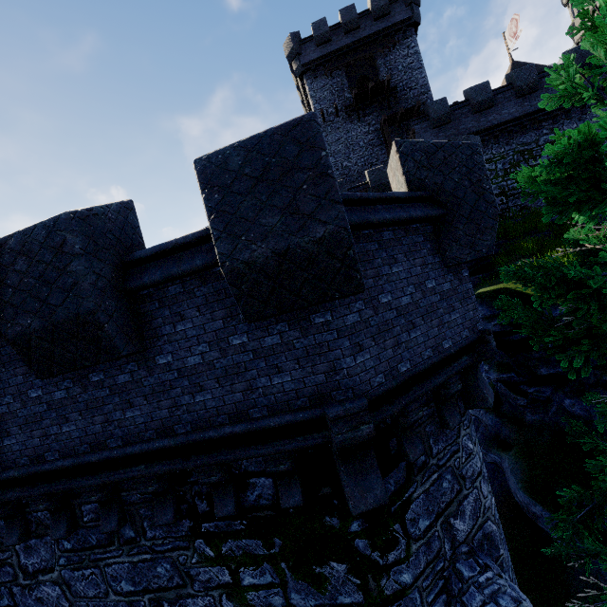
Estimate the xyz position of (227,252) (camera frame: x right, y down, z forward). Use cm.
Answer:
(-78, -52, 311)

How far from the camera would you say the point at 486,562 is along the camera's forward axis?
191 inches

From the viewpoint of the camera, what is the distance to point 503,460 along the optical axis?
1244 centimetres

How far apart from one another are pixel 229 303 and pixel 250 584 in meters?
4.20

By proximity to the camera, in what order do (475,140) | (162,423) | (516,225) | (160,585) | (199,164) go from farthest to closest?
(475,140) → (516,225) → (160,585) → (162,423) → (199,164)

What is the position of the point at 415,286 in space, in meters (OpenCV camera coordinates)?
(1.67, -0.25, 4.52)

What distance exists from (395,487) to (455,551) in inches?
69.4

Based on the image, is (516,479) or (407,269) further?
(516,479)

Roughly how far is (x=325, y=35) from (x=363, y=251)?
3137 cm

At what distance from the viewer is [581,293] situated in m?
4.13

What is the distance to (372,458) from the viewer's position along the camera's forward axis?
379cm

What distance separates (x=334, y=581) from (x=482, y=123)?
28.5 meters

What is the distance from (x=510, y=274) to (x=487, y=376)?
11.2 m

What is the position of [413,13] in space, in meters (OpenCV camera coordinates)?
(9.01, -23.82, 24.95)

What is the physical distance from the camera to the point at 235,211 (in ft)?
10.1

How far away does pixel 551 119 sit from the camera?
2233cm

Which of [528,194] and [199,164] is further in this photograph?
[528,194]

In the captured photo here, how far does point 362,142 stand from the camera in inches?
1051

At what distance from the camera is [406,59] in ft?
84.3

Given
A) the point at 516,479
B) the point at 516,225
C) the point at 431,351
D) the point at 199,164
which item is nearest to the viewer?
the point at 199,164

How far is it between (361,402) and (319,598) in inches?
126

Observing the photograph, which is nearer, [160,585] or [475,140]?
[160,585]

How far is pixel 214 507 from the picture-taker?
14.2 ft
